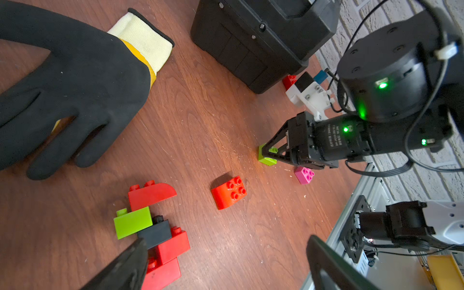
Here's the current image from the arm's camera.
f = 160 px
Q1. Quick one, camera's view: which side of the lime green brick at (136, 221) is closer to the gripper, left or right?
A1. right

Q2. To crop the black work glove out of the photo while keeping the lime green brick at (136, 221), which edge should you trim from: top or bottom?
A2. top

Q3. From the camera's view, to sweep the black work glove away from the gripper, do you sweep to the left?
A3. yes

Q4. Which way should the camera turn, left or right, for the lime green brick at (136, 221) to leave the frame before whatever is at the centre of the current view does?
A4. right

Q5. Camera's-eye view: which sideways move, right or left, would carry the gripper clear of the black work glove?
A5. right

